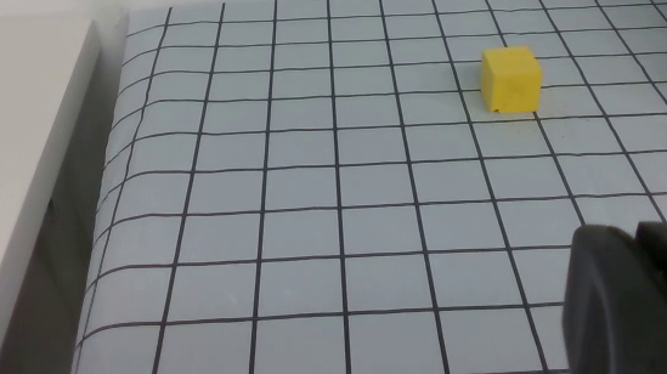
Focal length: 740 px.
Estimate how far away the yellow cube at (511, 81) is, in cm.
50.1
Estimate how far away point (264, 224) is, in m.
0.434
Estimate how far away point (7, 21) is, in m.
0.645
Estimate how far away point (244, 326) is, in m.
0.377
